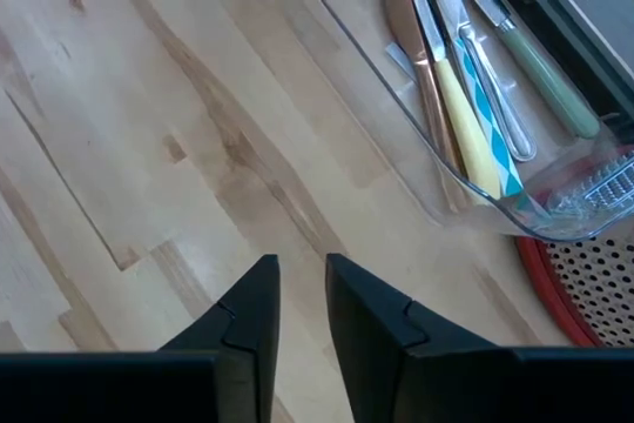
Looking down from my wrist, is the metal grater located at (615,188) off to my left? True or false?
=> False
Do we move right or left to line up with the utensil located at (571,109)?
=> Right
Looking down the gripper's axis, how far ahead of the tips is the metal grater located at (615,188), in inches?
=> About 3.9in
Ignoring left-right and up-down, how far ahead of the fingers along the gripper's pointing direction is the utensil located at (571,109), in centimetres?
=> About 18.8cm
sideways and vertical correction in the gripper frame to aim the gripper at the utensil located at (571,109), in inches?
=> Right by 8.1in; up by 1.1in
